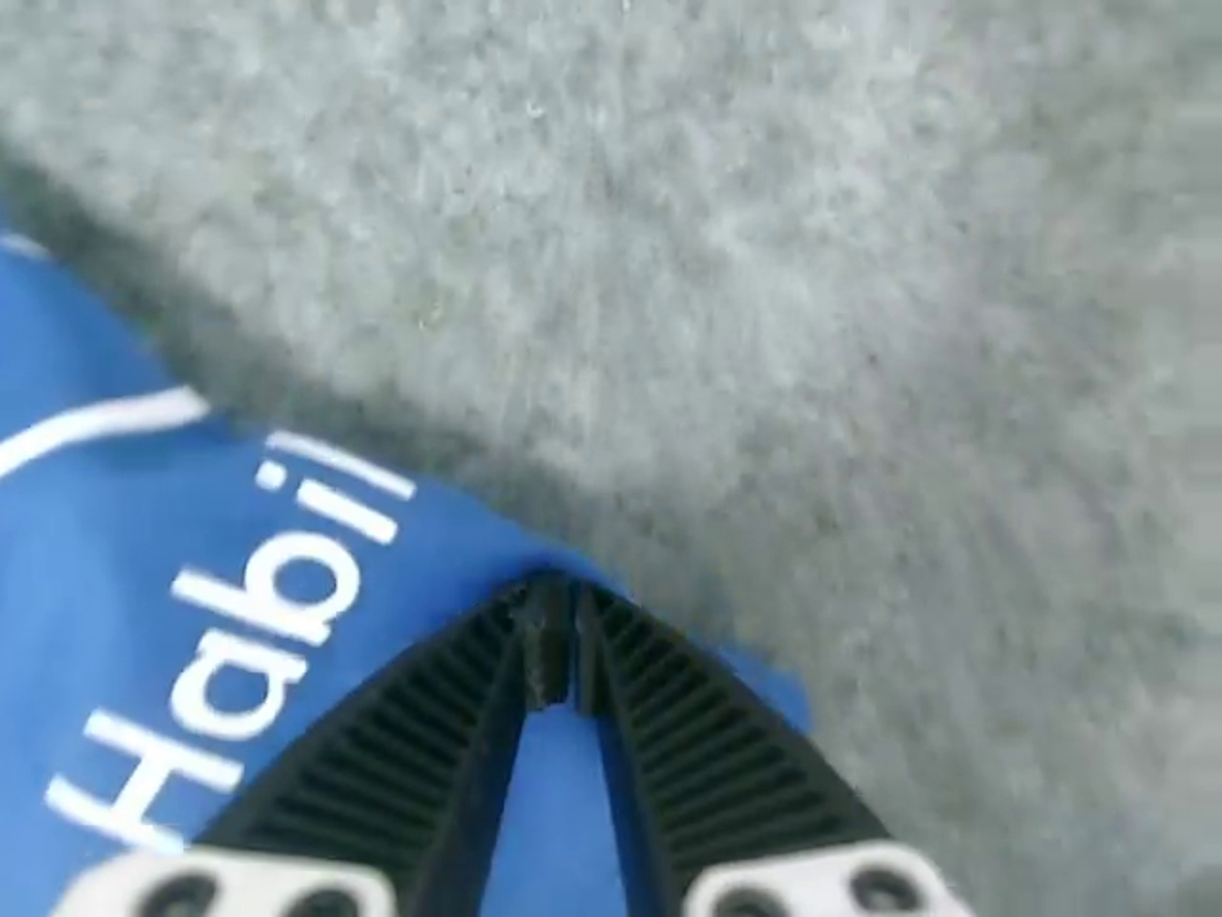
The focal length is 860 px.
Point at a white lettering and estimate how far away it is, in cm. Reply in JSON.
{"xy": [230, 648], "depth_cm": 11.8}
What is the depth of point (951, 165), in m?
0.126
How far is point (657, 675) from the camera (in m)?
0.108
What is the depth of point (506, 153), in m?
0.118
